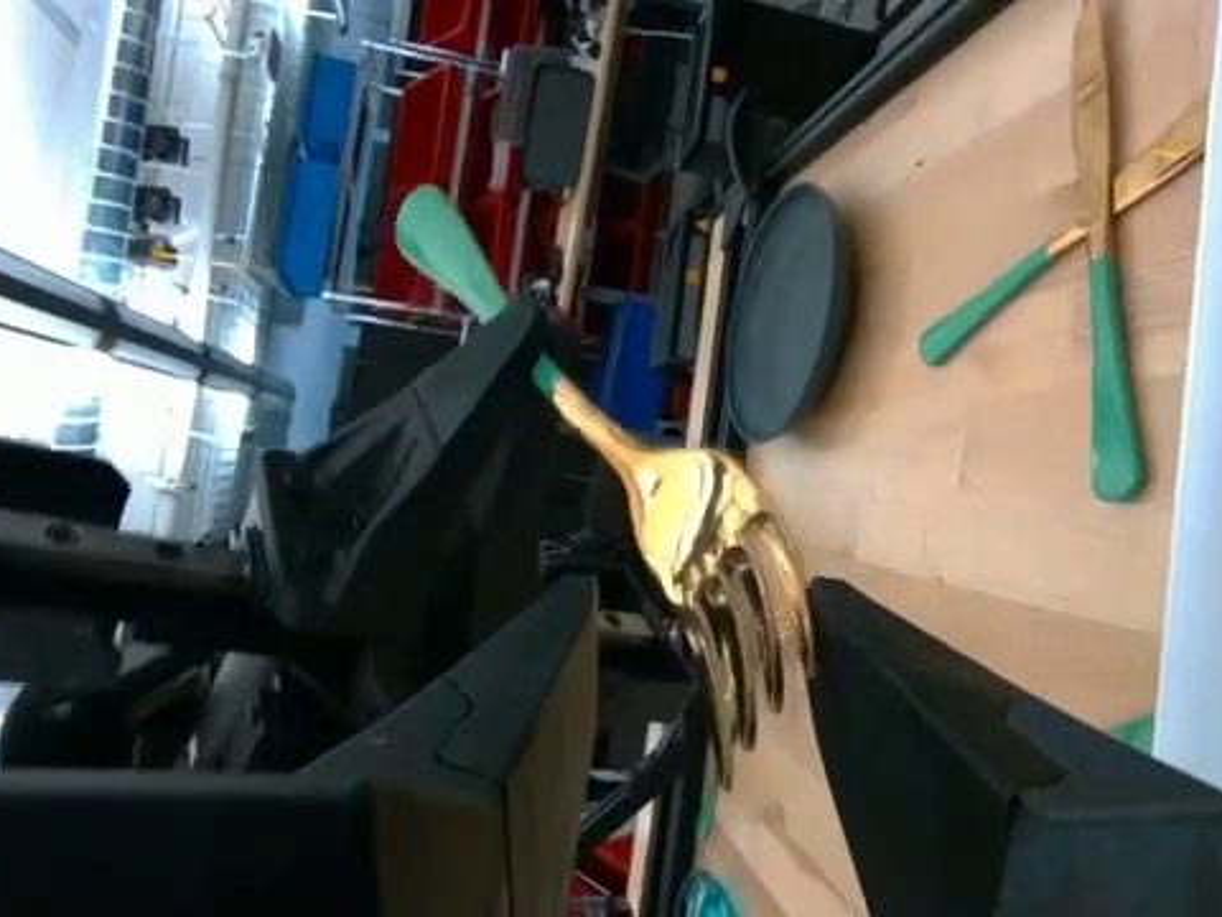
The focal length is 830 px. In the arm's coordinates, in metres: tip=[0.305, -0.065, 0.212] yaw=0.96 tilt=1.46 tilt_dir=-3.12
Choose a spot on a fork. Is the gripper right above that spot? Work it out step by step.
Fork: pixel (703, 574)
Spot straight below the gripper: (743, 606)
Offset right in the image: about -0.001 m
Offset up in the image: about 0.004 m
Image right, in the arm's axes = (cos(yaw), sin(yaw)) = (cos(0.96), sin(0.96)) = (0.574, 0.819)
Image up, in the arm's axes = (-sin(yaw), cos(yaw)) = (-0.819, 0.574)
Move = offset right * image right + offset up * image up = -0.001 * (0.574, 0.819) + 0.004 * (-0.819, 0.574) = (-0.004, 0.001) m
Target = tip + move = (0.305, -0.065) + (-0.004, 0.001) = (0.301, -0.064) m
Distance to move = sqrt((-0.004)^2 + 0.001^2) = 0.004 m
Lined up (within 0.02 m)? 0.004 < 0.02, so yes
